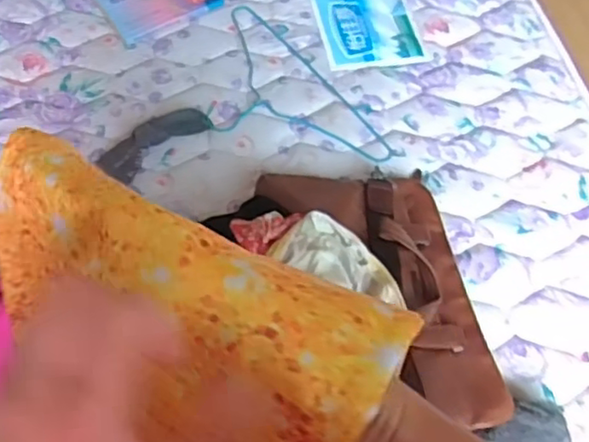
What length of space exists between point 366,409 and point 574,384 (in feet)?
2.39

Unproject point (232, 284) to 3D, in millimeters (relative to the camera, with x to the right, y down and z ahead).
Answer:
(-29, 28, 273)

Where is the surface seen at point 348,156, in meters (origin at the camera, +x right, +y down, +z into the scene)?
(0.077, -0.103, 0.987)

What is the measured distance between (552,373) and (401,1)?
2.201 feet

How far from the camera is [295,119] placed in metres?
1.01

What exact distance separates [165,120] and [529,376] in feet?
2.00

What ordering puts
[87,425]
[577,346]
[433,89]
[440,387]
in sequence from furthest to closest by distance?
[433,89], [577,346], [440,387], [87,425]

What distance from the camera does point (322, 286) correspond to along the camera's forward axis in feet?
0.97

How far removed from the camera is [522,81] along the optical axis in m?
1.12

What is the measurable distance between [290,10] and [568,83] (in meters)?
0.48

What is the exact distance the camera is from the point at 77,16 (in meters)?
1.03

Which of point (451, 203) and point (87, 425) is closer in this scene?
point (87, 425)

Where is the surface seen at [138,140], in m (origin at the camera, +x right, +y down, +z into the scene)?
(-0.238, -0.123, 0.891)

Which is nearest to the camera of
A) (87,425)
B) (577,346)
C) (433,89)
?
(87,425)

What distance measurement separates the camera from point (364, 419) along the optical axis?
0.26 meters

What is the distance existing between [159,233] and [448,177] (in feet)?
2.58

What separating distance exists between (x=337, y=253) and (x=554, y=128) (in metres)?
0.50

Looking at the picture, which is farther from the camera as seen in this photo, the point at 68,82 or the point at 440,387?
the point at 68,82

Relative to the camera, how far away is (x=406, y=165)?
1.00 meters

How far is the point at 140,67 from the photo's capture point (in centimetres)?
100.5

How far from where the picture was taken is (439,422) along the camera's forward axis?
0.30 metres

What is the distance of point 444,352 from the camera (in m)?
0.82

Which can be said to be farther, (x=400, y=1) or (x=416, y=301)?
(x=400, y=1)
